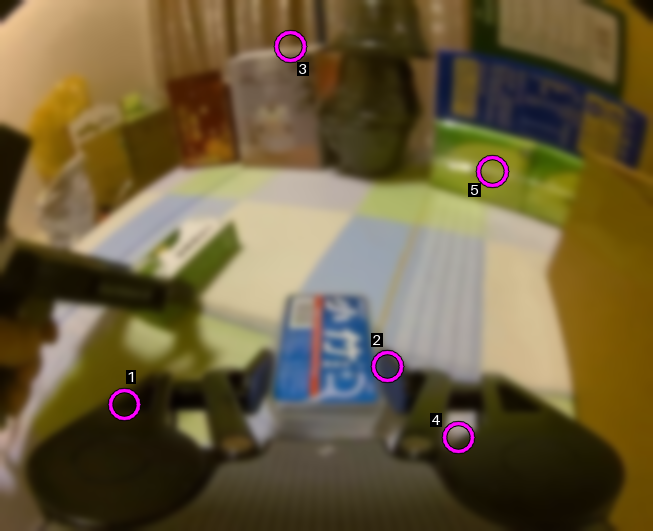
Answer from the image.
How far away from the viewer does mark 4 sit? around 0.134 meters
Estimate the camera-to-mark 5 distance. around 0.303 meters
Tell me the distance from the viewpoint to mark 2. around 0.113 meters
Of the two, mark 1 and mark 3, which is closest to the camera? mark 1
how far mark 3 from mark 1 around 1.430 meters
